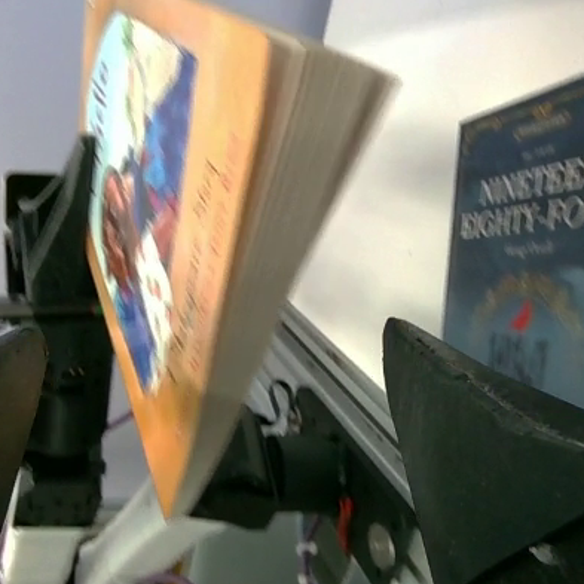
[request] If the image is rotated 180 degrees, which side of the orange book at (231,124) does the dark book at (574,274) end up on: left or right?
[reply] Left
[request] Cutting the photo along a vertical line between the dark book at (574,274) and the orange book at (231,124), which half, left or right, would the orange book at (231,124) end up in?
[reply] Left
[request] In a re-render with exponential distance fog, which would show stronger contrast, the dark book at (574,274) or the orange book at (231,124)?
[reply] The orange book
